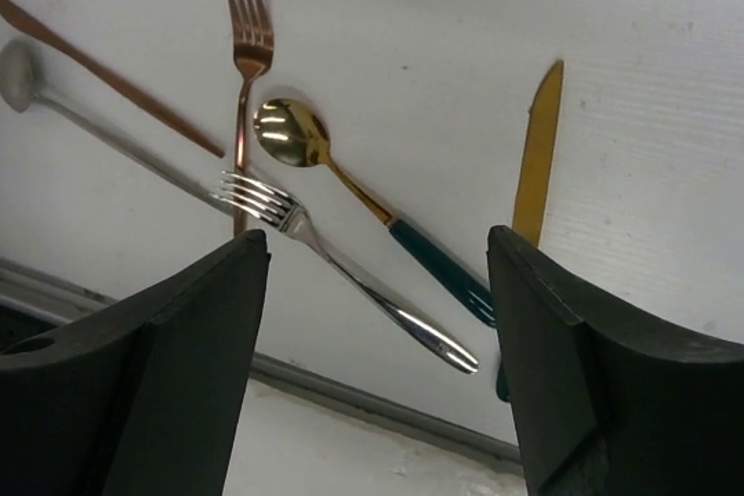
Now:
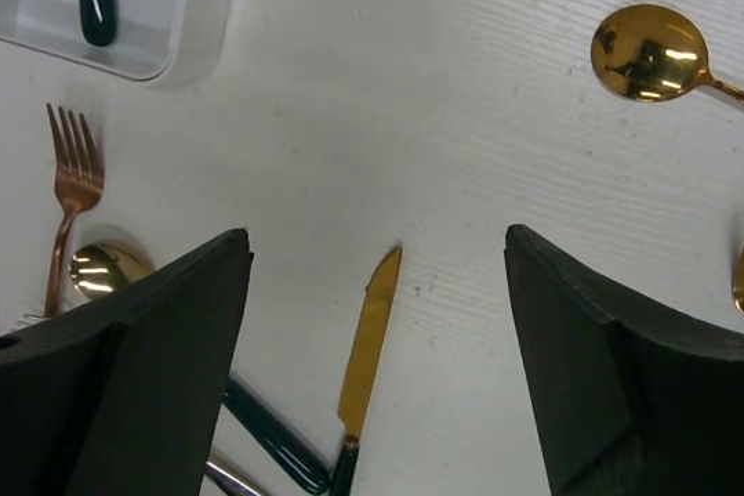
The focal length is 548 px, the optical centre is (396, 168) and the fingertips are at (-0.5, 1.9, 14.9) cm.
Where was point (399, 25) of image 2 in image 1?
out of view
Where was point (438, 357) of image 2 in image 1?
[610, 175]
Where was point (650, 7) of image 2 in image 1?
out of view
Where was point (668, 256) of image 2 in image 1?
out of view
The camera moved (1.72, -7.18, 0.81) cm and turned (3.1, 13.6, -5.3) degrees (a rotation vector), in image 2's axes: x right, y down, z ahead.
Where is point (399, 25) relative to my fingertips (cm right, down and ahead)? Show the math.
In image 1: out of view, so can't triangulate
Estimated depth ≈ 25.2 cm
Right of the camera = (x - centre x) × depth / focal length = (399 - 396) × 25.2 / 548 = 0.1 cm
Down from the camera = (y - centre y) × depth / focal length = (25 - 168) × 25.2 / 548 = -6.6 cm
From the fingertips = (right, down, depth) - fingertips = (0.1, -6.6, 25.2) - (-0.5, 1.9, 14.9) = (0.6, -8.5, 10.3) cm
Between the fingers? no
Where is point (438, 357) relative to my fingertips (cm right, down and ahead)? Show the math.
In image 1: (610, 175)
Lens distortion: small
With the camera's turn undone = (610, 175) rotated by (-3.1, -13.6, 5.3) degrees = (468, 216)
Disparity in y = 216 - 357 = -141 px
Pixels from centre = 216 - 168 = 48 px
Depth = (focal length × move down - pixels from centre × move ahead) / disparity = (548 × (-7.18) - 48 × 0.81) / (-141) = (-3934.64 - 38.88) / (-141) = -3973.52 / (-141) = 28.2 cm
Right of the camera = (x - centre x) × depth / focal length = (438 - 396) × 28.2 / 548 = 2.2 cm
Down from the camera = (y - centre y) × depth / focal length = (357 - 168) × 28.2 / 548 = 9.7 cm
From the fingertips = (right, down, depth) - fingertips = (2.2, 9.7, 28.2) - (-0.5, 1.9, 14.9) = (2.7, 7.8, 13.3) cm
Between the fingers? no
